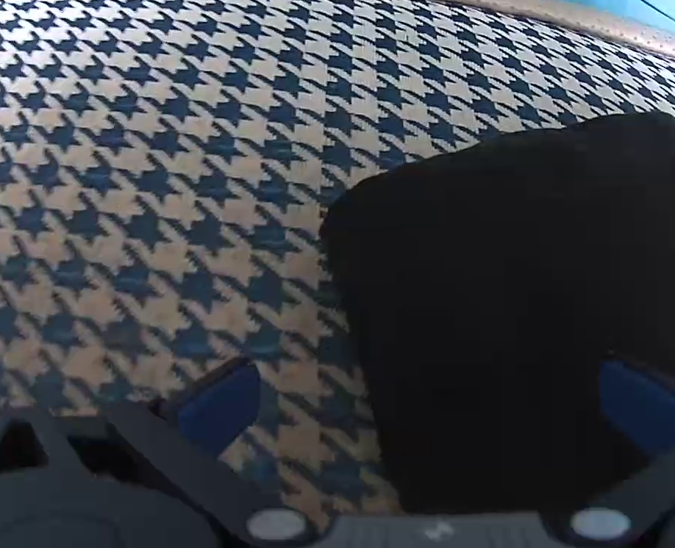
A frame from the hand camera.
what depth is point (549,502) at about 14.4 centimetres
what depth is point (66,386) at about 16.7 centimetres
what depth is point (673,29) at about 36.4 centimetres
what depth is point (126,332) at about 18.0 centimetres
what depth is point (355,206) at about 17.4 centimetres
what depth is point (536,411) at about 15.5 centimetres
